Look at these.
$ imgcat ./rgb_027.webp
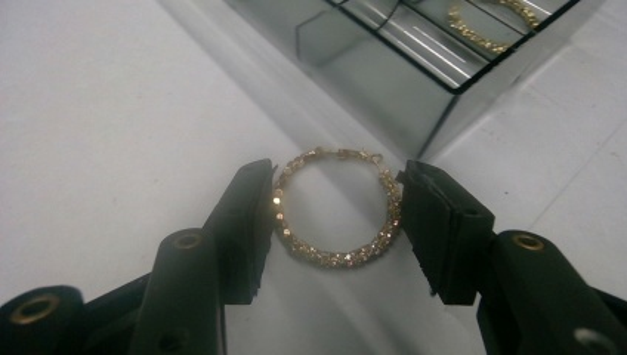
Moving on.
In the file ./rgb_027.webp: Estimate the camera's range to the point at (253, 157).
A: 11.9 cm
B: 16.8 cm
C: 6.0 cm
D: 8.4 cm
A
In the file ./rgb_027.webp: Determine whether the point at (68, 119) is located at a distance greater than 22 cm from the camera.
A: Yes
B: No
B
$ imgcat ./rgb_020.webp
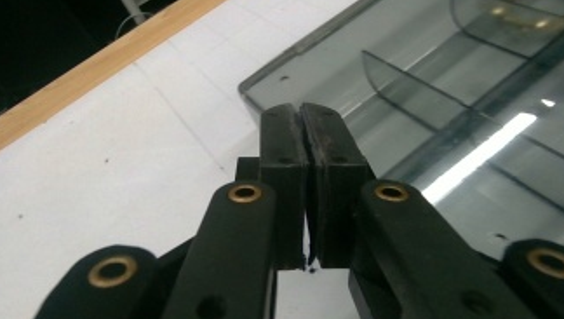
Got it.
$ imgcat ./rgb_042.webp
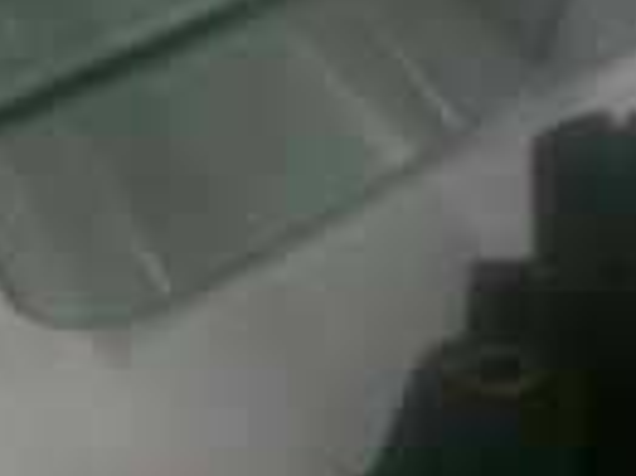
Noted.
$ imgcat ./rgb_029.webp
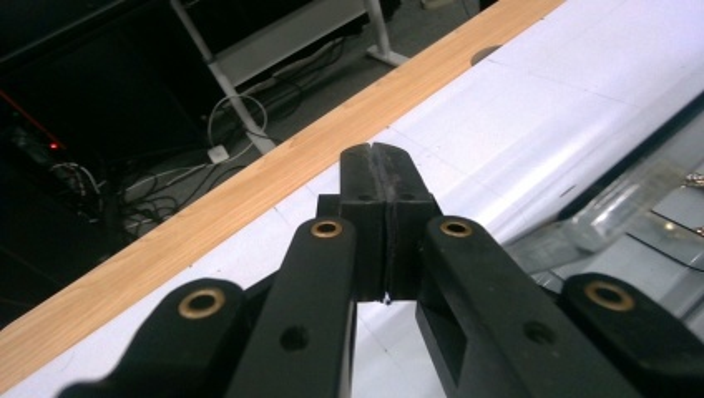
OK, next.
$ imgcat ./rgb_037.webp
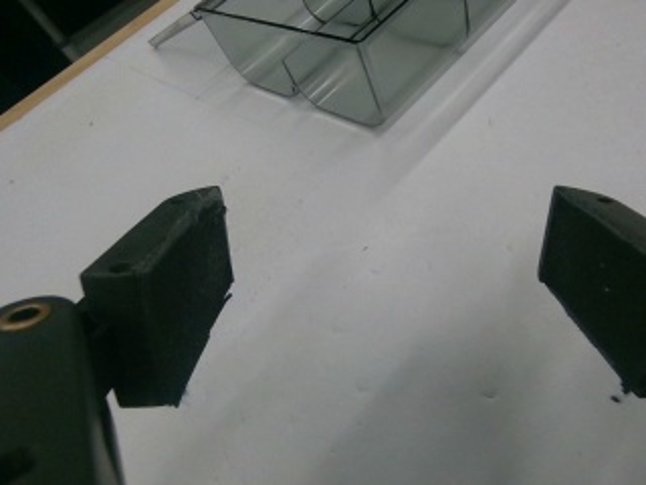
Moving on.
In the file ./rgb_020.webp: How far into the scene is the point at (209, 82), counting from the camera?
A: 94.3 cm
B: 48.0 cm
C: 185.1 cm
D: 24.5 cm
D
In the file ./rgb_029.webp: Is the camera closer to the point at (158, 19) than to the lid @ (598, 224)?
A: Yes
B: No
B
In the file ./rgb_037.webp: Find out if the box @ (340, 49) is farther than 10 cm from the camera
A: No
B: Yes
B
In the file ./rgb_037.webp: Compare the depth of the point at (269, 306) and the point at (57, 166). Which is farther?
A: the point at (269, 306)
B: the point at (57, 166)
B
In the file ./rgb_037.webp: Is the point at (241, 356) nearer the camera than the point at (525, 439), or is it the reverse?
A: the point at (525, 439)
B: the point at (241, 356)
A
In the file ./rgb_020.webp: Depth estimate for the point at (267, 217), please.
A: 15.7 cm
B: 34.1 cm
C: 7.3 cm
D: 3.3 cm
C
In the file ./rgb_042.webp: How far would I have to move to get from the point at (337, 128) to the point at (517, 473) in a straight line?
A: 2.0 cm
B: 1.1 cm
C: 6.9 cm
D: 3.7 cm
C
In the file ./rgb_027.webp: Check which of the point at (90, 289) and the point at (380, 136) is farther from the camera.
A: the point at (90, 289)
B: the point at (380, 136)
B
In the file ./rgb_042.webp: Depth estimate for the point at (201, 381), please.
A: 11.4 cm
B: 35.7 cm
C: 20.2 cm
A
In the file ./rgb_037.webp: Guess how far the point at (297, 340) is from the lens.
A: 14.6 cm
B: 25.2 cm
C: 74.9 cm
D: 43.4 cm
A
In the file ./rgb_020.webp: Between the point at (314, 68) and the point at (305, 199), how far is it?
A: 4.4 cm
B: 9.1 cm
B
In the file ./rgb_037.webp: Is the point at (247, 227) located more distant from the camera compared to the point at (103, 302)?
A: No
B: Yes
B
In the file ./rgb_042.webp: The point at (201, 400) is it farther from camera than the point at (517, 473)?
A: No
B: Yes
B
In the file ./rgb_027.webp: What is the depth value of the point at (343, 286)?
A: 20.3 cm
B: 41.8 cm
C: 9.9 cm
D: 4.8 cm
C
